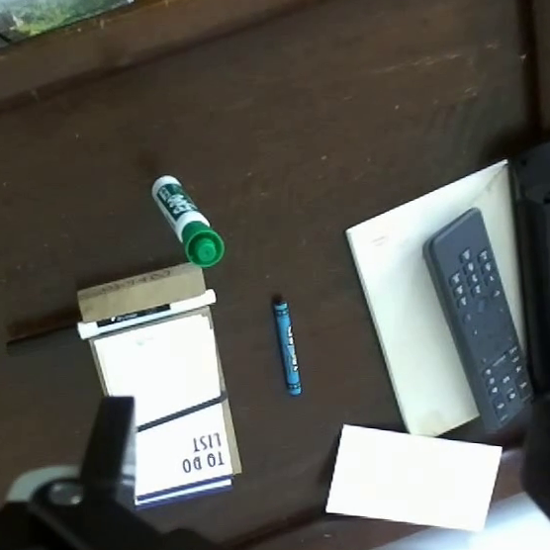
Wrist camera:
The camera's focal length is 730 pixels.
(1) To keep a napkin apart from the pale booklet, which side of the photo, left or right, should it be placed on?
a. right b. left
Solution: b.
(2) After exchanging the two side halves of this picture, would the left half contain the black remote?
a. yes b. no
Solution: a.
